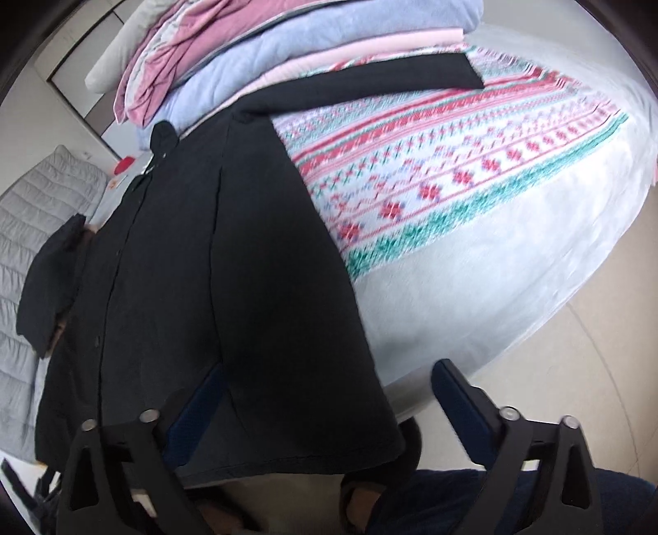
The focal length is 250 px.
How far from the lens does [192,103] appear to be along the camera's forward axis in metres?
0.443

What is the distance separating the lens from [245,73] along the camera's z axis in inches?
15.86

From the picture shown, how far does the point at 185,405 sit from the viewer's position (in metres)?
0.074

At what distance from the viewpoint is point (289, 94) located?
259 mm

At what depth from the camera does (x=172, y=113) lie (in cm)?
45.0

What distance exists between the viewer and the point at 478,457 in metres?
0.062

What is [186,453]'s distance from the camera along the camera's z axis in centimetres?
6.5

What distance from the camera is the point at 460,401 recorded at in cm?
8.2

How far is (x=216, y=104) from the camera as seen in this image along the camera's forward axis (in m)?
0.461
